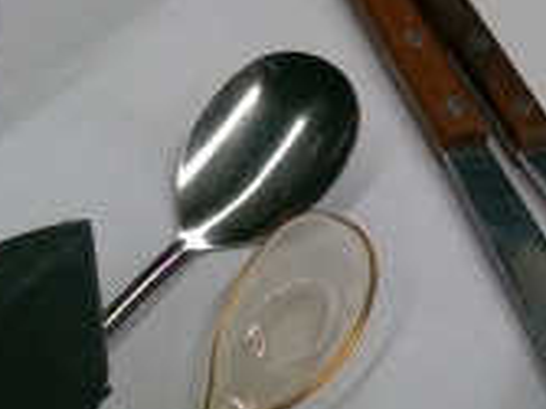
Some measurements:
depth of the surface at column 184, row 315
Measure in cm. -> 15.2 centimetres
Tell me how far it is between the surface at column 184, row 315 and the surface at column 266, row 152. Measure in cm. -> 4.1 centimetres
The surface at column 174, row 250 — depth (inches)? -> 6.3 inches
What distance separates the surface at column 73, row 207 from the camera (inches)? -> 6.6 inches
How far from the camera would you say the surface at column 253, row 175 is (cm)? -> 16.3 centimetres
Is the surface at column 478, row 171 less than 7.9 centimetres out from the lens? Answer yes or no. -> No
